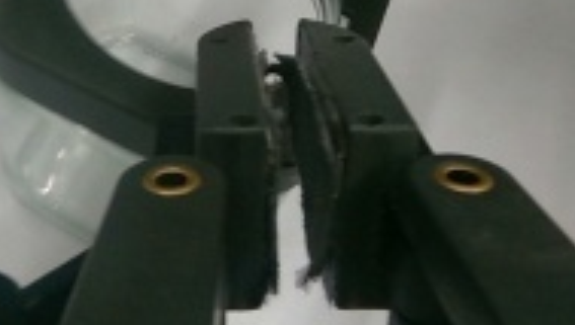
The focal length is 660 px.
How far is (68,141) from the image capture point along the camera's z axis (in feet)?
0.599

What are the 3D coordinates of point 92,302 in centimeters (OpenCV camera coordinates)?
(-1.6, 1.1, 5.5)

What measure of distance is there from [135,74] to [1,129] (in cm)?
9.3

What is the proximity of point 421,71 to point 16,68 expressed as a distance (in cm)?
16.3

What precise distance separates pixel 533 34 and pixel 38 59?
215mm

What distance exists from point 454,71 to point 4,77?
0.174 metres

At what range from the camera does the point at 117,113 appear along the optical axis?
0.108m

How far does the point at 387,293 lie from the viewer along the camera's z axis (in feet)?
0.269

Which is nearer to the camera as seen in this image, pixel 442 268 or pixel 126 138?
pixel 442 268

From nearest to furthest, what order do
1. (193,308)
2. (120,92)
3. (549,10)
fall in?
(193,308) → (120,92) → (549,10)

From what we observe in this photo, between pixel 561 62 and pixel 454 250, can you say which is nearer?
pixel 454 250

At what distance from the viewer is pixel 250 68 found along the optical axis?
9.2 centimetres

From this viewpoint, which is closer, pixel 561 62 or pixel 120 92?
pixel 120 92

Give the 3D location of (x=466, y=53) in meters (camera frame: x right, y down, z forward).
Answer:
(0.067, -0.042, 0.252)

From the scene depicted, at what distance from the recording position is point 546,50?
0.264m

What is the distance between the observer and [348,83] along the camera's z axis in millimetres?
86

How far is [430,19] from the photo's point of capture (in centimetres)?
25.4

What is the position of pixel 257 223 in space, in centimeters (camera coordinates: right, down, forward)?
(-0.4, 0.7, 7.9)

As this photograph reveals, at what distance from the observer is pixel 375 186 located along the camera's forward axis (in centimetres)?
7.7

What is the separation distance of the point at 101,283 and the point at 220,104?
1.33 inches

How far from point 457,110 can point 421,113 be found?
0.015 metres

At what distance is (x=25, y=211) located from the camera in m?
0.177

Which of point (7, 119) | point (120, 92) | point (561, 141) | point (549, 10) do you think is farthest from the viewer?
point (549, 10)
